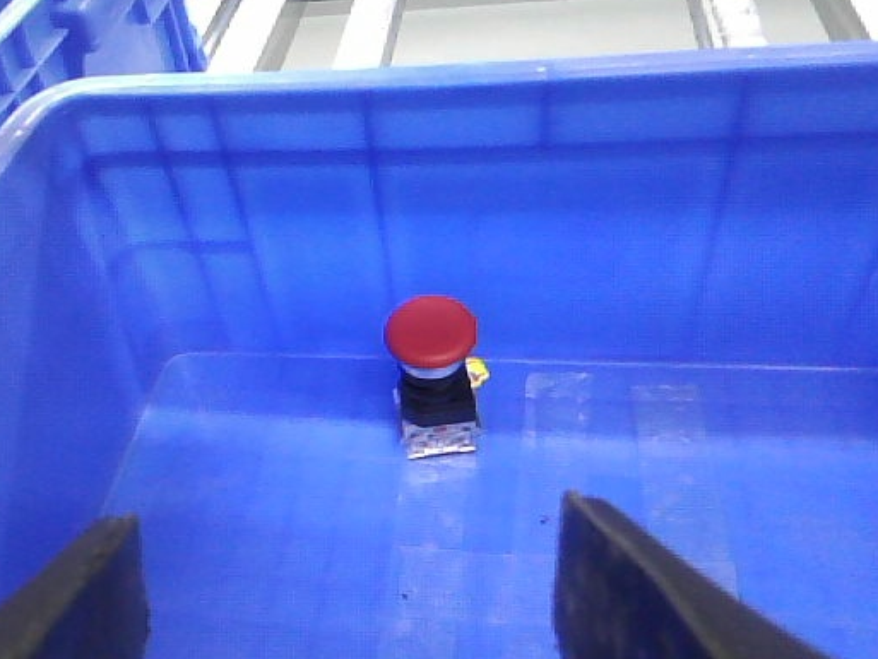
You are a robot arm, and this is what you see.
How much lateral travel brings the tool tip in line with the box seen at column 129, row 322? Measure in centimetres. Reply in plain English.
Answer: 10.2 cm to the left to line up with the box seen at column 129, row 322.
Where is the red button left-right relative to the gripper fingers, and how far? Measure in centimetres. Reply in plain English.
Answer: Estimate: 3.8 cm to the right.
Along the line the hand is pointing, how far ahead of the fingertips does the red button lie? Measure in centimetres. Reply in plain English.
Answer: 21.9 cm in the pointing direction.
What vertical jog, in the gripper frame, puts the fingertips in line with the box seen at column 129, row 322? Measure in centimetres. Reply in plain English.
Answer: The TCP, moving up or down in the gripper's own frame to center on the box seen at column 129, row 322, needs to go 6.6 cm down.
